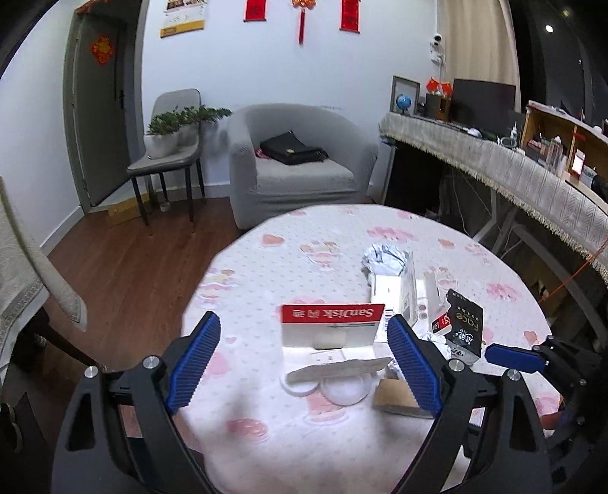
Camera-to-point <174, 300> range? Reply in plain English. It's 0.852 metres away.
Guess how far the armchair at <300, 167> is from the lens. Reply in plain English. About 1.099 metres from the camera.
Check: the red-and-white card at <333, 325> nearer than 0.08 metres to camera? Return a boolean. False
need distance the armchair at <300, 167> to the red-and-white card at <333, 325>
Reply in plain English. Approximately 1.045 metres.
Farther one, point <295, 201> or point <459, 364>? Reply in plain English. Point <295, 201> sits farther back.
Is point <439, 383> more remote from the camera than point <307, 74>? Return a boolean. False
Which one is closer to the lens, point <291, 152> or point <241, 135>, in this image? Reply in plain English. Point <241, 135> is closer to the camera.
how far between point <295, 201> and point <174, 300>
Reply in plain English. Around 0.698 metres, point to point.
